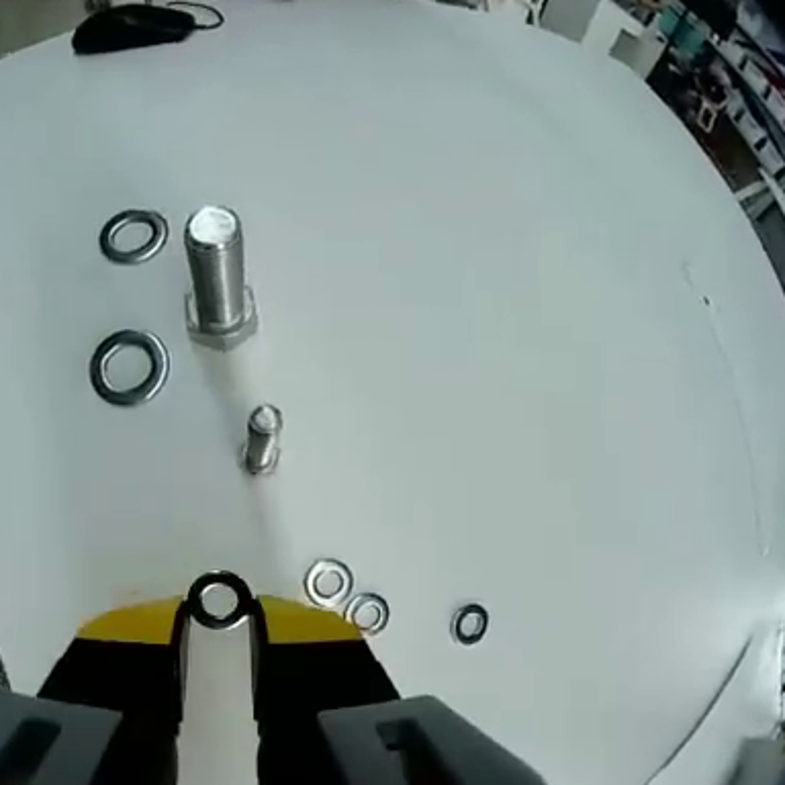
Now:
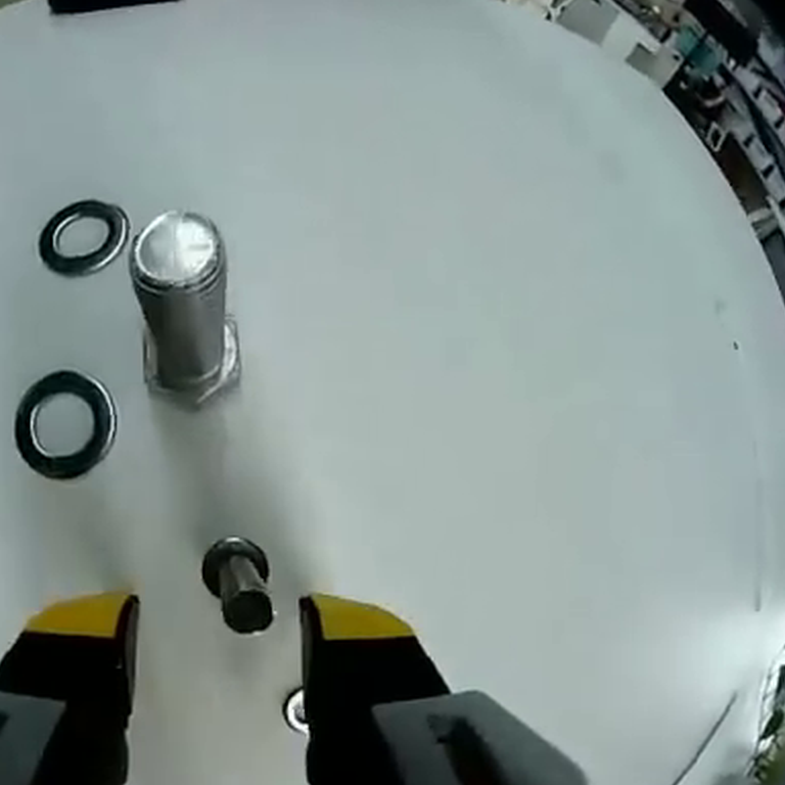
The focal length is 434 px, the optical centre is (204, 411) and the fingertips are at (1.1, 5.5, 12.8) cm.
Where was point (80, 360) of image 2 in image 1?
[137, 322]
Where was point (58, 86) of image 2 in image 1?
[94, 118]
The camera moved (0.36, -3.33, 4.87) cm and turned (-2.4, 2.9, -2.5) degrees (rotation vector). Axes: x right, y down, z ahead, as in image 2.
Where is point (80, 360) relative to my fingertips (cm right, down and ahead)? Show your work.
Same point in image 1: (137, 322)
Lens distortion: small
Without the rotation = (137, 322) rotated by (2.4, -2.9, 2.5) degrees = (118, 299)
Disparity in y = 299 − 360 = -61 px
Pixels from centre = 299 − 411 = -112 px
Depth = (focal length × move down − pixels from centre × move ahead) / disparity = (434 × (-3.33) − (-112) × 4.87) / (-61) = (-1445.22 − (-545.44)) / (-61) = -899.78 / (-61) = 14.8 cm
Right of the camera ≈ -4.4 cm
Down from the camera ≈ -1.8 cm
Offset = (right, down, depth) − fingertips = (-4.4, -1.8, 14.8) − (1.1, 5.5, 12.8) = (-5.5, -7.3, 2.0) cm
Between the fingers? no
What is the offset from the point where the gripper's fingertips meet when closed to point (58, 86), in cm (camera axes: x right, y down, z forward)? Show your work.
Same point in image 1: (94, 118)
Lens distortion: too large to triangulate
Estimated depth ≈ 18.3 cm
Right of the camera ≈ -8.3 cm
Down from the camera ≈ -18.3 cm
Offset = (right, down, depth) − fingertips = (-8.3, -18.3, 18.3) − (1.1, 5.5, 12.8) = (-9.4, -23.8, 5.5) cm
Between the fingers? no
